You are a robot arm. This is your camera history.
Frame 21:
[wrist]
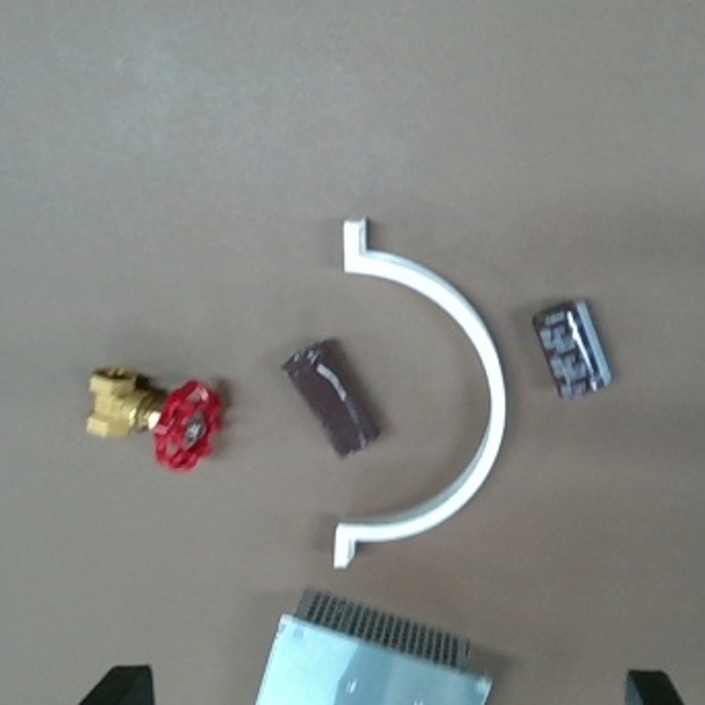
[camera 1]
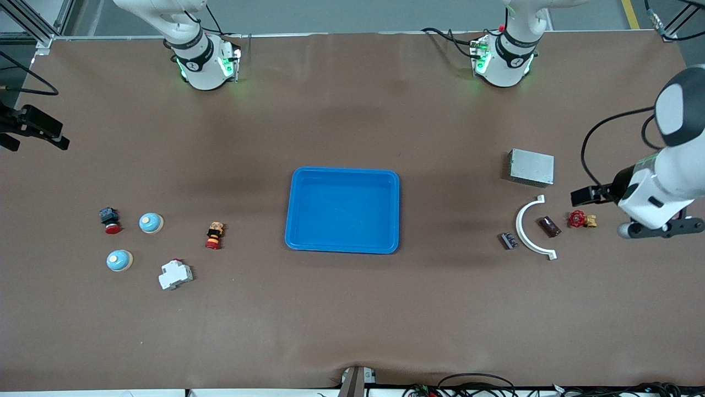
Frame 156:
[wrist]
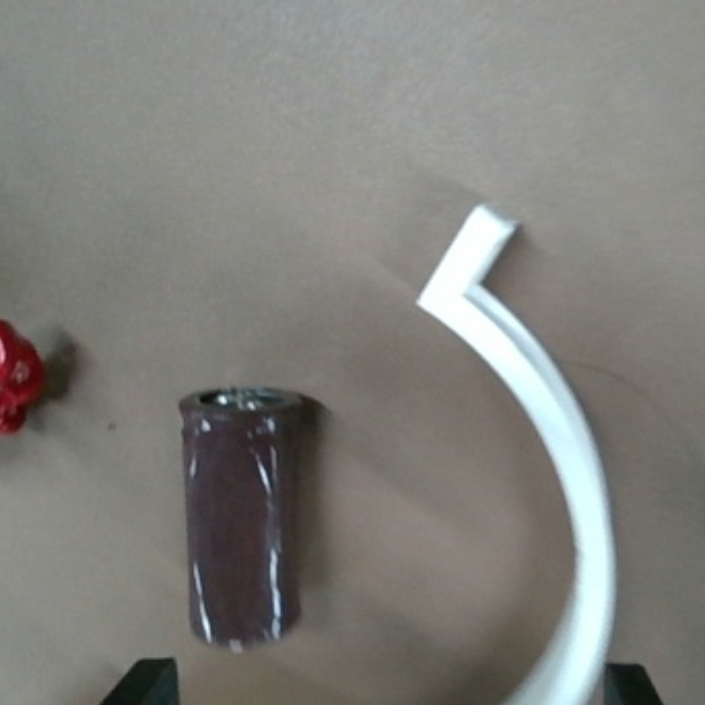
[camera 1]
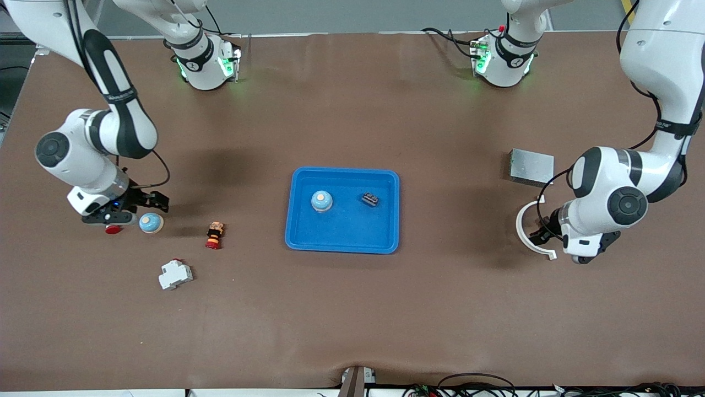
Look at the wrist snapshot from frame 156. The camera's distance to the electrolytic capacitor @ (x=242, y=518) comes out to 196 mm.
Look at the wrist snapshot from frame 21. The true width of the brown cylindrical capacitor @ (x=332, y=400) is 27 mm.
